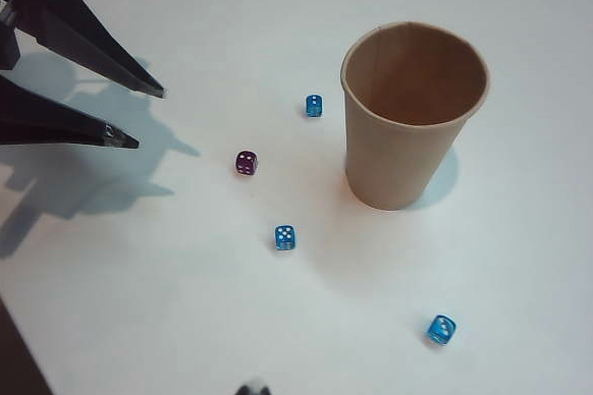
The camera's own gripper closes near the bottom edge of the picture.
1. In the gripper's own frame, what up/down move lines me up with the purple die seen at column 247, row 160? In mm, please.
down 53
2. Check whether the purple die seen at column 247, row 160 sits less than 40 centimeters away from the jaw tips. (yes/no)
Yes
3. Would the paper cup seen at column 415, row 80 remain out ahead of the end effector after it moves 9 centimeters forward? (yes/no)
Yes
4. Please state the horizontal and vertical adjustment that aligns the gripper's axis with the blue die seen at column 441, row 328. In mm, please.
right 84, then down 104
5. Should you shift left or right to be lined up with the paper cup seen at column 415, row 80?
right
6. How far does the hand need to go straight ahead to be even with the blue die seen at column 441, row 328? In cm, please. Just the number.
11.9
